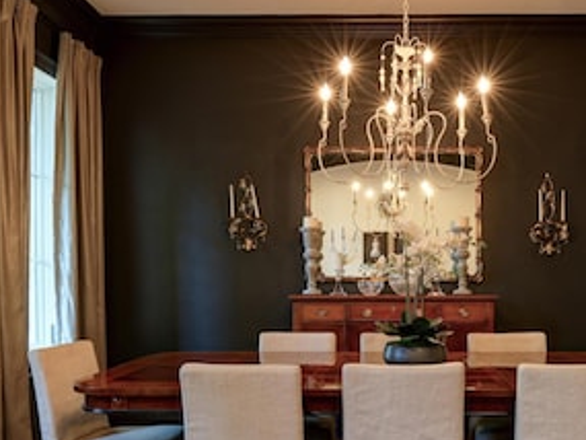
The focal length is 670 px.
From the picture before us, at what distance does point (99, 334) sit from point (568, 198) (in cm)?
332

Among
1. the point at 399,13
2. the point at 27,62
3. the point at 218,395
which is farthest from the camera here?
the point at 399,13

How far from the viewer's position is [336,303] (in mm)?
4339

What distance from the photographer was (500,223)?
4.62m

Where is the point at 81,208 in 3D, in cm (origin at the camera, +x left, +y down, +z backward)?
(130, -5, -442)

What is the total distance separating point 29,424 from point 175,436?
124 centimetres

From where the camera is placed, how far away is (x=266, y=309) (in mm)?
4776

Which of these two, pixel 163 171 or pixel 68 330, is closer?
pixel 68 330

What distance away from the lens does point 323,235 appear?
15.5 feet

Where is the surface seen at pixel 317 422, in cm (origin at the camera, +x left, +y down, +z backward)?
(-12, 94, -303)

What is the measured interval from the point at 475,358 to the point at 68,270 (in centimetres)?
257

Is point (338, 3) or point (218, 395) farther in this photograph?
point (338, 3)

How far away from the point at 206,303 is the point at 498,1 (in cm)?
283

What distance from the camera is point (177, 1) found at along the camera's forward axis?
15.3ft

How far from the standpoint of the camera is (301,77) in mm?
4904

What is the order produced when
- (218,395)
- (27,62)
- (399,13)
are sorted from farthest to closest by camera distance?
(399,13), (27,62), (218,395)

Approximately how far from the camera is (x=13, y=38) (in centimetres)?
383

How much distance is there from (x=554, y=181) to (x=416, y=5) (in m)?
1.53

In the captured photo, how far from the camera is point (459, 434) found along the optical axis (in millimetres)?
2060

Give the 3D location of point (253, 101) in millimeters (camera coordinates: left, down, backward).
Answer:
(253, -818, -4946)

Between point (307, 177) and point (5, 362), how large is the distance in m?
2.28

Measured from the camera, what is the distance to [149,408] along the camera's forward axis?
2.41 meters

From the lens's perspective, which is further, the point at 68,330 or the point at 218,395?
the point at 68,330
